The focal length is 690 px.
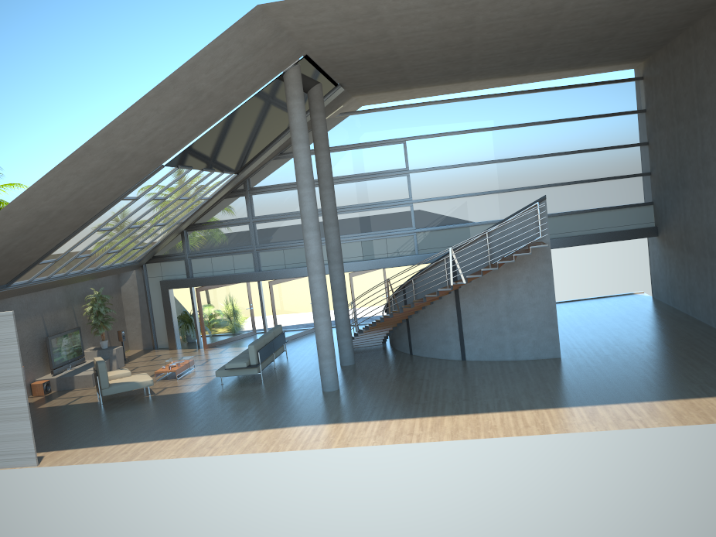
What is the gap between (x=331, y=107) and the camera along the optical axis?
1978 centimetres

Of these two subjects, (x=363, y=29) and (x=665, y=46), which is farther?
(x=665, y=46)

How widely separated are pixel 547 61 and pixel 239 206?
997 centimetres

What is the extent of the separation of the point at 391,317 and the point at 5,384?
8.22 metres

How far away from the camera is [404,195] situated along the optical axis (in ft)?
67.3

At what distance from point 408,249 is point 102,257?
871cm

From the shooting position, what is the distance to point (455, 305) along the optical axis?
16049 mm

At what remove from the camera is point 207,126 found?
567 inches

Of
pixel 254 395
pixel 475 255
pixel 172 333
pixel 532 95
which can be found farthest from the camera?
pixel 172 333

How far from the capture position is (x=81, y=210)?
46.6ft

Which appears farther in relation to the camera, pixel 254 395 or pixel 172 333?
pixel 172 333

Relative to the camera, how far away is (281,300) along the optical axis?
838 inches

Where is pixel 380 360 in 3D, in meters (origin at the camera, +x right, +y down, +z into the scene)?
(0.57, 2.30, 17.23)

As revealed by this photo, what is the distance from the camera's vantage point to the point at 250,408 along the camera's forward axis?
46.4ft

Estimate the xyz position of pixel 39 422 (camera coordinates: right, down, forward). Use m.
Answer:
(-6.99, 3.37, 15.09)

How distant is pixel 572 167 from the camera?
20465mm

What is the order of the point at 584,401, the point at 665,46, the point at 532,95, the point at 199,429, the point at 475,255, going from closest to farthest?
the point at 584,401, the point at 199,429, the point at 475,255, the point at 665,46, the point at 532,95

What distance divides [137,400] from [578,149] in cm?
1418

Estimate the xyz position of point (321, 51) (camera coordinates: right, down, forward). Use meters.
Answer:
(-0.76, -4.48, 14.15)

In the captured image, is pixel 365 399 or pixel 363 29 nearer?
pixel 363 29

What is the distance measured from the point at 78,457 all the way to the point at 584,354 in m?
10.6

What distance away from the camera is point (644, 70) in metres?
20.0

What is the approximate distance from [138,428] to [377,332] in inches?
253
